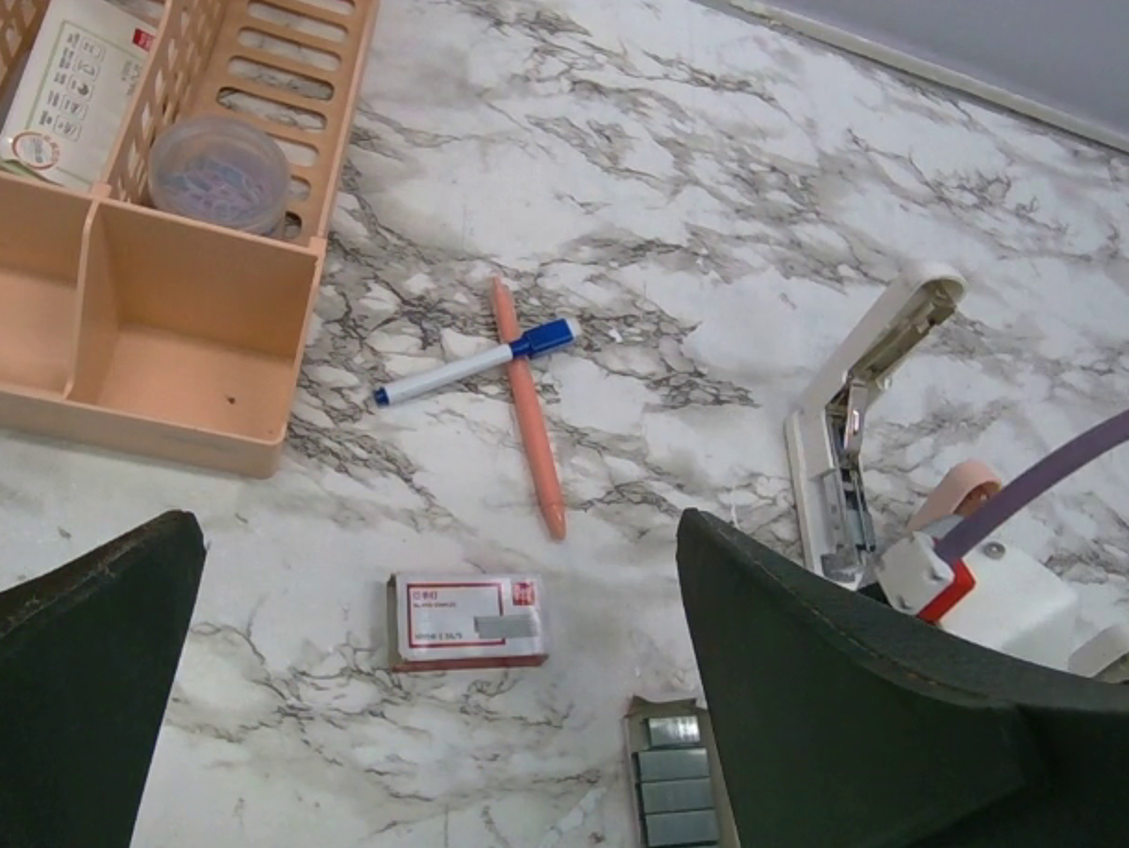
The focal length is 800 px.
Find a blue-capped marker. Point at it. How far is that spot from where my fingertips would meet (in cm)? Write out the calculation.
Where the fingertips would meet: pixel (436, 529), depth ≈ 14.9 cm
Blue-capped marker: pixel (546, 336), depth ≈ 40.2 cm
Ahead = object depth - fingertip depth = 40.2 - 14.9 = 25.3 cm
Right of the fingertips ≈ 4.3 cm
Down from the fingertips ≈ -6.5 cm
Straight-line distance = √(ahead² + right² + down²) = √(25.3² + 4.3² + (-6.5)²) = 26.5 cm
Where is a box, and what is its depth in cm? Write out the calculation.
Position in the image: (465, 621)
Edge pixels: (388, 623), (542, 617)
Size in the image = √((542 - 388)² + (623 - 617)²) = 154 px
True size ≈ 6.7 cm
Distance from the camera = focal length · true size / size in the image = 800 · 6.7 / 154 = 34.8 cm
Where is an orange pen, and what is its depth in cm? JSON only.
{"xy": [524, 399], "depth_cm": 40.1}
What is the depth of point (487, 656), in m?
0.34
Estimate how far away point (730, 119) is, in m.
0.55
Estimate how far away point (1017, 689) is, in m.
0.07
